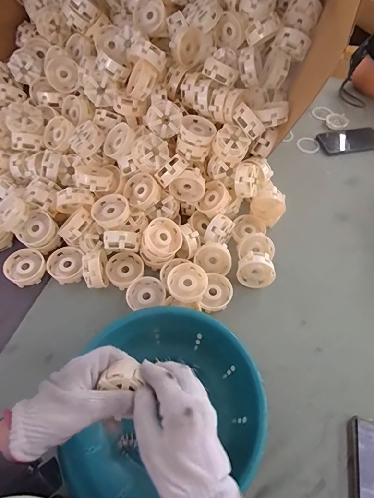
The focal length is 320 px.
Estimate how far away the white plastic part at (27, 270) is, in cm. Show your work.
Opposite edges: (2, 267), (46, 267)
Actual span ≈ 8.1 cm
Apparent span = 46 − 2 = 44 px
Distance = focal length × actual span / apparent span = 320 × 8.1 / 44 = 58.9 cm
